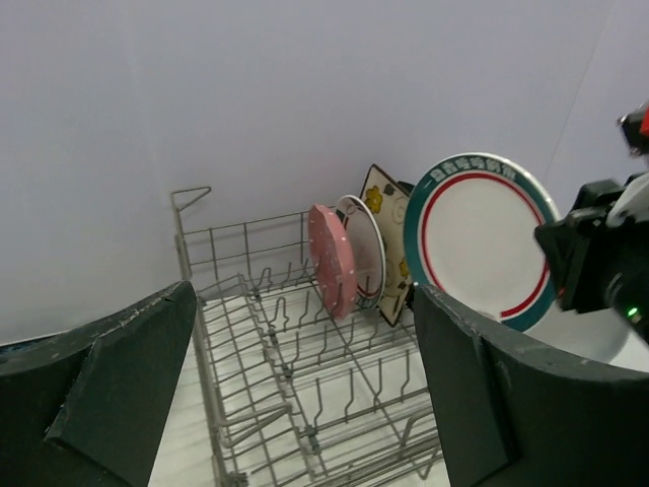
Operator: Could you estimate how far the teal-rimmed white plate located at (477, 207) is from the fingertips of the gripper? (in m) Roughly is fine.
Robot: 0.34m
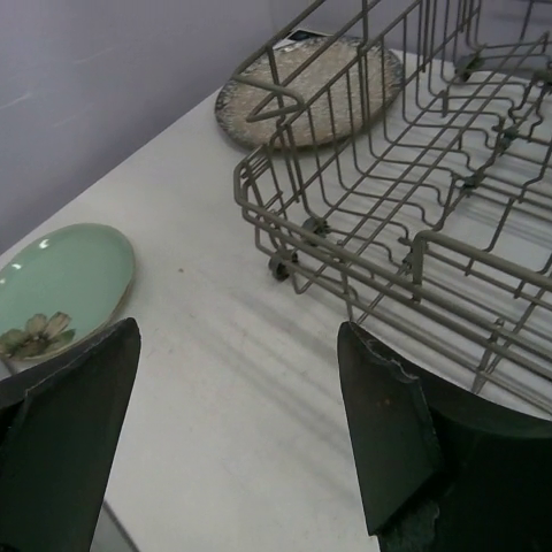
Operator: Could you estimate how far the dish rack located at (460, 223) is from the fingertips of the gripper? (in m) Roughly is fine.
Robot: 0.40m
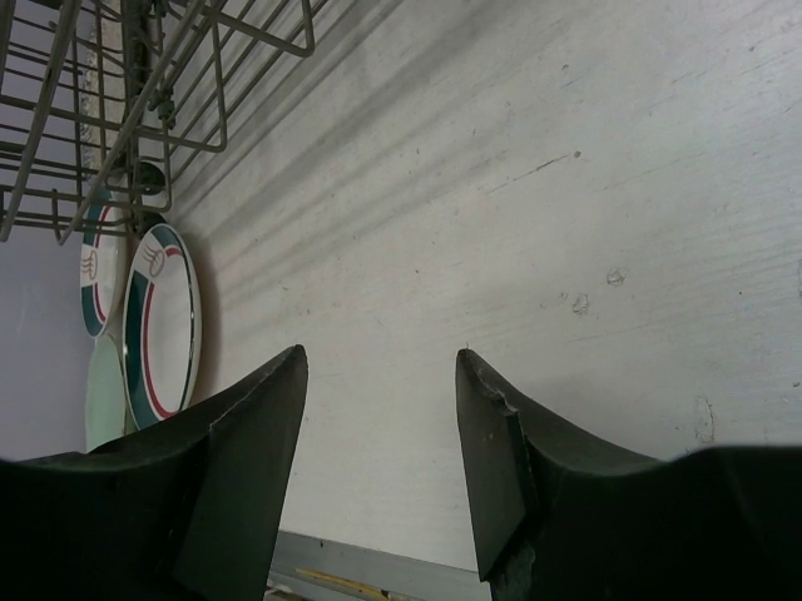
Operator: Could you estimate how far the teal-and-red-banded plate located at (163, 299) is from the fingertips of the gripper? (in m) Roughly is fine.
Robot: 0.41m
